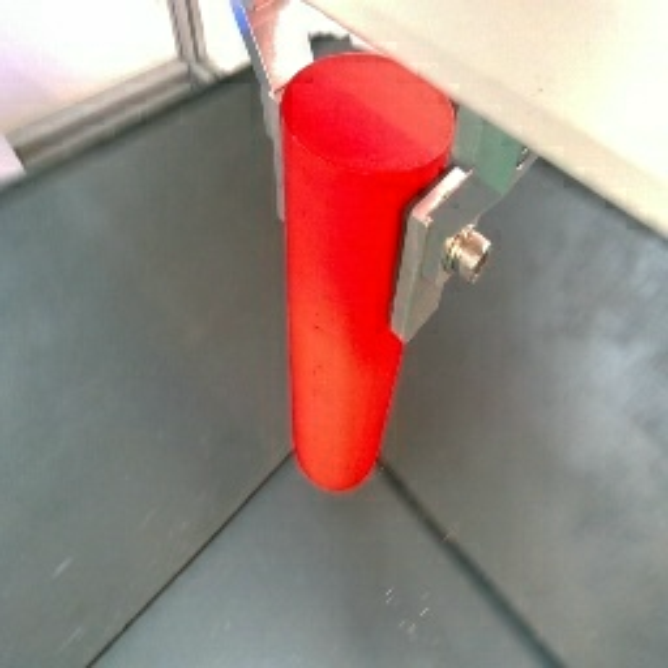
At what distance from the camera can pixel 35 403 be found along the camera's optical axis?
0.241 m

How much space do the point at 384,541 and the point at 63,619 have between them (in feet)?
0.701

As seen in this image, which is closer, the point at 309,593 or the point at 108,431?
the point at 108,431

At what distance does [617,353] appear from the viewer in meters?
0.252

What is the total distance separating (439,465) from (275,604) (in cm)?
13.9

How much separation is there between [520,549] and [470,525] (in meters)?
0.033

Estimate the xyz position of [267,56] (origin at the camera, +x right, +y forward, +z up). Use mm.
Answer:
(-18, 125, 65)

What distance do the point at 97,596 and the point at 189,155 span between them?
0.749ft

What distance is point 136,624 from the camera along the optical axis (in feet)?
0.904

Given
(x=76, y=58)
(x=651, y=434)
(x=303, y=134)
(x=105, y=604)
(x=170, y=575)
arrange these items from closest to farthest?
(x=303, y=134) → (x=651, y=434) → (x=105, y=604) → (x=170, y=575) → (x=76, y=58)

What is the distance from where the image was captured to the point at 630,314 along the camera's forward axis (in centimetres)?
25.0

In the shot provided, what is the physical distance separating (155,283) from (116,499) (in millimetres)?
110

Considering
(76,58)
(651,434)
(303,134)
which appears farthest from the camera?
(76,58)

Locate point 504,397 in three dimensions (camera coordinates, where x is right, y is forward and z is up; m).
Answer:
(0.124, 0.283, -0.032)

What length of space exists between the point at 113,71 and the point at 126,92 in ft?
0.230

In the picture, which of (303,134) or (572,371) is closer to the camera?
(303,134)

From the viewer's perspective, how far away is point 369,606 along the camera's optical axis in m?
0.283

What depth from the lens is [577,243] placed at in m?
0.268

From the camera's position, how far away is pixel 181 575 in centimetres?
29.1

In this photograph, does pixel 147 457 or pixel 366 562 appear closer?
pixel 147 457

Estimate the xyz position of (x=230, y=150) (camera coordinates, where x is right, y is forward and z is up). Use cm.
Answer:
(-7.1, 30.2, 10.4)

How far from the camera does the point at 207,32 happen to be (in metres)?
0.711

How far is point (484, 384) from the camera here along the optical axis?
291 mm
